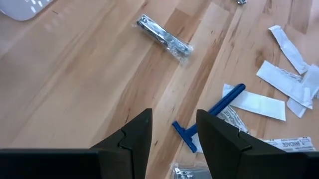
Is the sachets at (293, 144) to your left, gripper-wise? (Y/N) N.
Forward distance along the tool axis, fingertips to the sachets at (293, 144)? About 7.7 cm.
